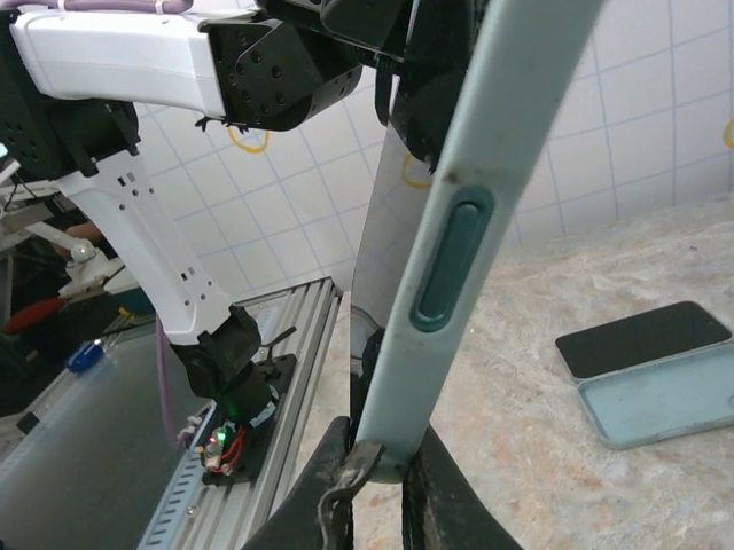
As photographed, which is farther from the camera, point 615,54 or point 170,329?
point 615,54

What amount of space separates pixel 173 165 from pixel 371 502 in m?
0.612

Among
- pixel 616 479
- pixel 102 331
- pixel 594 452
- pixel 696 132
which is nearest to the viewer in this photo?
pixel 616 479

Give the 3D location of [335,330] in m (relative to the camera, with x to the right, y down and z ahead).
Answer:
(-0.053, 0.082, 0.670)

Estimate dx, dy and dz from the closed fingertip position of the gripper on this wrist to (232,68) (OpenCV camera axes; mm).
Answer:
(-79, -150, 152)

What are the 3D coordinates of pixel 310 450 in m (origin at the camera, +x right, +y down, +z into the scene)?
(-0.066, 0.189, 0.484)

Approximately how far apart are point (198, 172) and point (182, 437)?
0.420 metres

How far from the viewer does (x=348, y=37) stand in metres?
0.132

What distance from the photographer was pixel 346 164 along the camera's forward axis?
2.353ft

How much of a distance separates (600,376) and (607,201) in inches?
15.39

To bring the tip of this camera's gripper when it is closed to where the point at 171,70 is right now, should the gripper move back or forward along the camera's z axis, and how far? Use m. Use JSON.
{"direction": "forward", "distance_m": 0.176}

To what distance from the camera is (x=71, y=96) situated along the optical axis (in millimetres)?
325

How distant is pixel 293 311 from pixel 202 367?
300 mm

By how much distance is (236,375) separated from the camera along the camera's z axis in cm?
50.5

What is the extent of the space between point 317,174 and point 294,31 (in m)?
0.515

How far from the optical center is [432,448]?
7.5 cm

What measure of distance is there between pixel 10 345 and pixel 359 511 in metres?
1.767

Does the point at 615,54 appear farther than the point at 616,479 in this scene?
Yes

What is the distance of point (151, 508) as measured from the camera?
0.497 meters

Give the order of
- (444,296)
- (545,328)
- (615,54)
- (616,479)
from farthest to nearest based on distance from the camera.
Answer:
(615,54) > (545,328) > (616,479) > (444,296)

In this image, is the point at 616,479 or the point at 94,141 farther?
the point at 94,141

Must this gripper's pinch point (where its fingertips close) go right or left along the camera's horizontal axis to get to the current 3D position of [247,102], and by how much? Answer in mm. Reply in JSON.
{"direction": "left", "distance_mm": 72}

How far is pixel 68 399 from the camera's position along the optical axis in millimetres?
793

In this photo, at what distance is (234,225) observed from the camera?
2.591ft

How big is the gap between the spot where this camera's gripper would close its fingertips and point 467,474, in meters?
0.342

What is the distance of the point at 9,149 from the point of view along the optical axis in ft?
1.151

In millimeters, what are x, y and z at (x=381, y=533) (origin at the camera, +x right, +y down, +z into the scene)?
(8, 218, 377)
